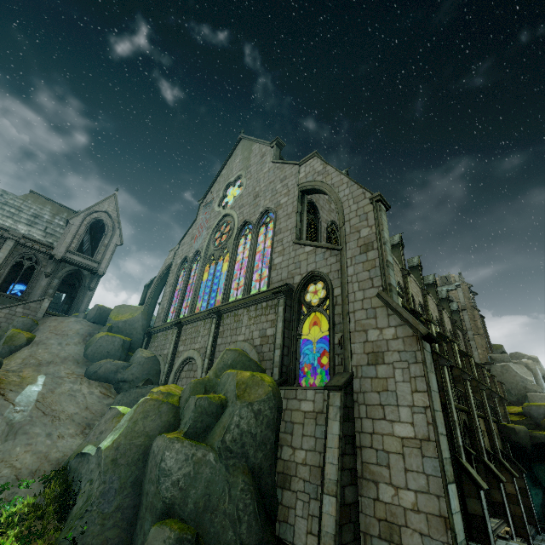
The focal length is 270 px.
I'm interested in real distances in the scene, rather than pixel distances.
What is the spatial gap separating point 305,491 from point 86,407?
1267 centimetres

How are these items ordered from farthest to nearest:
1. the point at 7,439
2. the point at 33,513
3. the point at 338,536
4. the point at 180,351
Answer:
the point at 180,351, the point at 7,439, the point at 33,513, the point at 338,536

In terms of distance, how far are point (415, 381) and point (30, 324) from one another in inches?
1024

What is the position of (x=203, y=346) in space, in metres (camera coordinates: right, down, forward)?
(-4.38, 4.71, 17.41)

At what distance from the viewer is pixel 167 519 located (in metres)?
7.24

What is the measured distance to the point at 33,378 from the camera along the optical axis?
593 inches

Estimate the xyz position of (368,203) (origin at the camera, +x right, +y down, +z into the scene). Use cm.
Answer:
(450, -322, 1280)

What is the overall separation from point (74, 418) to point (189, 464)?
927cm

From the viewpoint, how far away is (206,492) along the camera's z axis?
25.7ft

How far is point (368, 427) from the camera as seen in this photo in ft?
29.2

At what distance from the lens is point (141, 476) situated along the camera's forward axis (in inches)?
362

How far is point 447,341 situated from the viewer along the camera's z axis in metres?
23.6

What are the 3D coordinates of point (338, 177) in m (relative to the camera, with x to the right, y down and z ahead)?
(3.65, -5.25, 15.08)

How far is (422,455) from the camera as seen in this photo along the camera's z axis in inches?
301

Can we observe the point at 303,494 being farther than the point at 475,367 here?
No

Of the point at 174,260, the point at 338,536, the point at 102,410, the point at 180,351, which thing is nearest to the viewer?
the point at 338,536

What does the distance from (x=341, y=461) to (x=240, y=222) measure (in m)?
16.9

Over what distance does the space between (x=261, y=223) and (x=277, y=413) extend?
519 inches

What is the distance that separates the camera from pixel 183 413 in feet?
34.3

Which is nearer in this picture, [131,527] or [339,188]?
[131,527]

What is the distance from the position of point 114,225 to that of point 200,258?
43.8 feet

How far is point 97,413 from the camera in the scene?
14.9 meters

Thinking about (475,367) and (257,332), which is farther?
(475,367)
